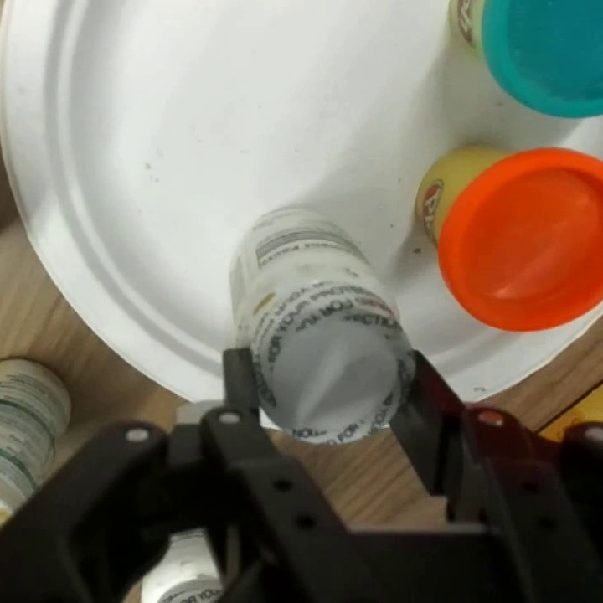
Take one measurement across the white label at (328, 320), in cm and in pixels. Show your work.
Real size ≈ 3.6 cm
Opposite edges: (251, 353), (387, 296)
Size in the image = √((387 - 251)² + (353 - 296)²) = 147 px
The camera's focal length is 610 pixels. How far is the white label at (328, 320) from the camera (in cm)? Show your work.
Distance from the camera = focal length × real size / size in the image = 610 × 3.6 / 147 = 14.9 cm
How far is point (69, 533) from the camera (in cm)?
9.2
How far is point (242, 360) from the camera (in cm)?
15.6
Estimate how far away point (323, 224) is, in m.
0.20
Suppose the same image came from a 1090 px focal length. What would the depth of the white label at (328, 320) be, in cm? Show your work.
Distance from the camera = focal length × real size / size in the image = 1090 × 3.6 / 147 = 26.7 cm
